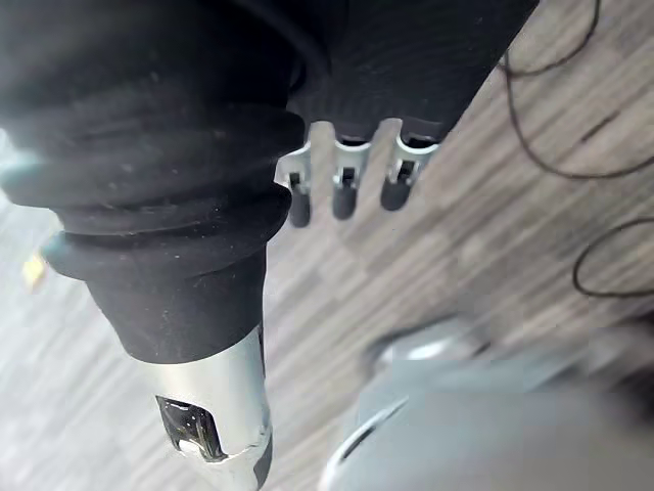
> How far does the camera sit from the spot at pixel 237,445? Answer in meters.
The depth is 0.076 m.
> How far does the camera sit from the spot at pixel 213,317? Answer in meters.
The depth is 0.067 m.
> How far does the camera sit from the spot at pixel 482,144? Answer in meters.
The depth is 0.536 m.
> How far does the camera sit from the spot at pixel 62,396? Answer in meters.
The depth is 1.015 m.
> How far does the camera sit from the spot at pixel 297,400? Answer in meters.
The depth is 0.664 m.
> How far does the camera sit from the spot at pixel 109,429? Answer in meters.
The depth is 0.912 m.
